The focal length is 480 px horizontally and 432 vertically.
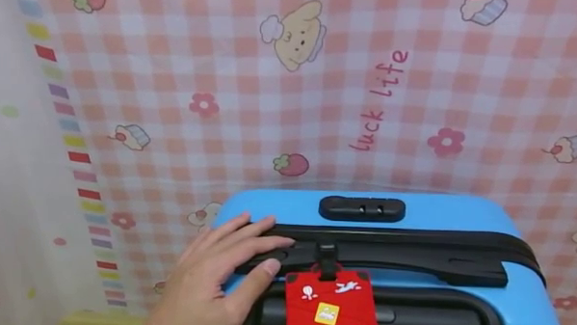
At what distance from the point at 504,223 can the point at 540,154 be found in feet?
0.508

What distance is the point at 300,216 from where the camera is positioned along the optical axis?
46.5cm

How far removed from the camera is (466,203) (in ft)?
1.622

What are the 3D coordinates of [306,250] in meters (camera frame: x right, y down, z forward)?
(0.014, 0.083, 0.402)

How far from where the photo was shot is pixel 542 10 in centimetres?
46.8

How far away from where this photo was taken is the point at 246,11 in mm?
478

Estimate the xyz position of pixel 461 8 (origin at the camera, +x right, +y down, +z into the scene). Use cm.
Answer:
(16.6, -16.4, 48.3)

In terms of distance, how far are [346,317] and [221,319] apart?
0.305ft

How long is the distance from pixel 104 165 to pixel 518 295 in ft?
1.638

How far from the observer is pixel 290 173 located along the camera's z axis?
2.016 feet

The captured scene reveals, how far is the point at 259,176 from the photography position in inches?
24.33

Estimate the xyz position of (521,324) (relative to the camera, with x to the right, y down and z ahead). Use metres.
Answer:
(0.174, 0.135, 0.364)

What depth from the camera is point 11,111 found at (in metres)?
0.596

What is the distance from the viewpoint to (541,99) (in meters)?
0.520

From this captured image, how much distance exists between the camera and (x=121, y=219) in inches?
26.78
